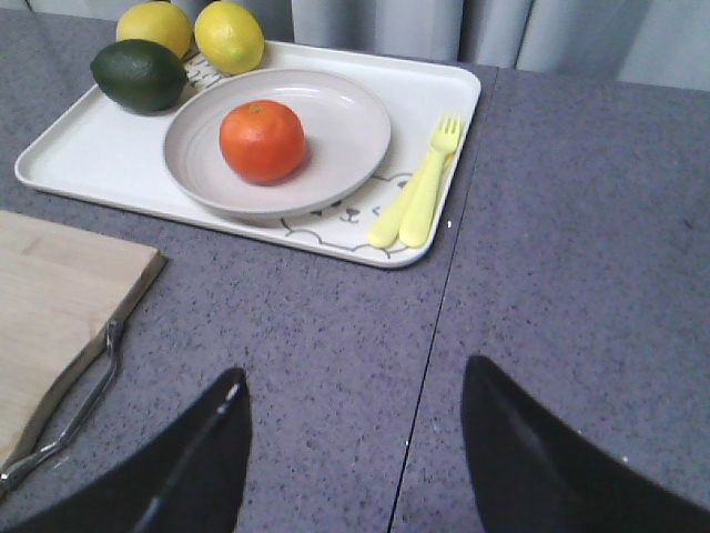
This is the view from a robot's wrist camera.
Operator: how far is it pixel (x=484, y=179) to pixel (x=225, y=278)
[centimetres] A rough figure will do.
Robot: Approx. 23 centimeters.
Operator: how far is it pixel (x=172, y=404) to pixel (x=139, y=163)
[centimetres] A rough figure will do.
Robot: Approx. 25 centimeters.
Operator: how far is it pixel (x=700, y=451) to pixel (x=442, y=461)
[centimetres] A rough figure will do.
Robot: Approx. 15 centimeters.
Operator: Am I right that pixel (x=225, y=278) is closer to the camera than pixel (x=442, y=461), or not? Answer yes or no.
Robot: No.
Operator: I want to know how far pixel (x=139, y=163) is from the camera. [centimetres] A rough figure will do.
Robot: Approx. 50 centimeters.
